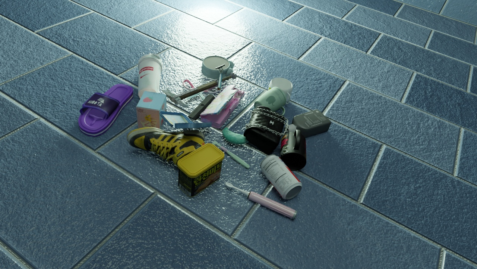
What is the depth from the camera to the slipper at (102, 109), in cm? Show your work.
Edge pixels: (121, 83), (84, 133)
Real span across the view: about 21.1 cm
Span in the image = sqrt((121 - 84)^2 + (133 - 83)^2) = 62 px
Focal length: about 340 px
Depth = focal length * real span / span in the image = 340 * 21.1 / 62 = 115.7 cm
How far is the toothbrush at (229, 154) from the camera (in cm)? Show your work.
Edge pixels: (212, 141), (249, 168)
Real span across the view: about 14.7 cm
Span in the image = sqrt((249 - 212)^2 + (168 - 141)^2) = 46 px
Depth = focal length * real span / span in the image = 340 * 14.7 / 46 = 108.7 cm
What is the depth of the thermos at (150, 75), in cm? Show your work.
Edge pixels: (149, 53), (150, 91)
Real span across the view: about 14.5 cm
Span in the image = sqrt((150 - 149)^2 + (91 - 53)^2) = 38 px
Depth = focal length * real span / span in the image = 340 * 14.5 / 38 = 129.7 cm
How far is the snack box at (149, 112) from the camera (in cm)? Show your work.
Edge pixels: (151, 91), (151, 127)
Real span across the view: about 11.8 cm
Span in the image = 127 - 91 = 36 px
Depth = focal length * real span / span in the image = 340 * 11.8 / 36 = 111.4 cm
